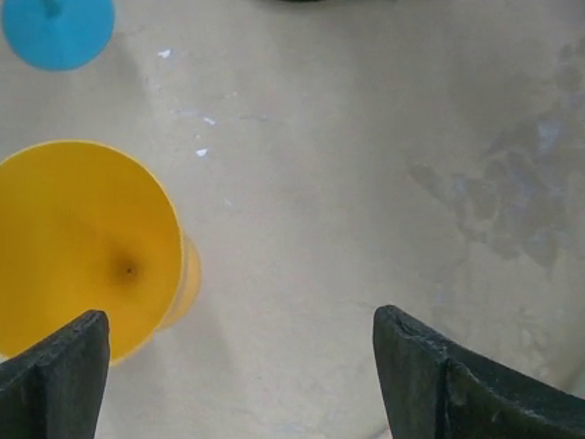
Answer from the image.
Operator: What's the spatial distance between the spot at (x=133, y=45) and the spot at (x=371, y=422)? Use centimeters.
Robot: Straight line: 29.6 cm.
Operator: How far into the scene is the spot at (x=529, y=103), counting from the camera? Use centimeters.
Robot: Somewhere near 39.8 cm.
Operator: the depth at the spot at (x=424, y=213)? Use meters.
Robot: The spot at (x=424, y=213) sits about 0.378 m away.
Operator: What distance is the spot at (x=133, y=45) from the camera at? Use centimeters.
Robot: About 36.7 cm.
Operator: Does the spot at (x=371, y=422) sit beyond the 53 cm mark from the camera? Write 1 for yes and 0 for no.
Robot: 0
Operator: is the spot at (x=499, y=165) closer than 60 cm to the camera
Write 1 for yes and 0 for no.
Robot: 1
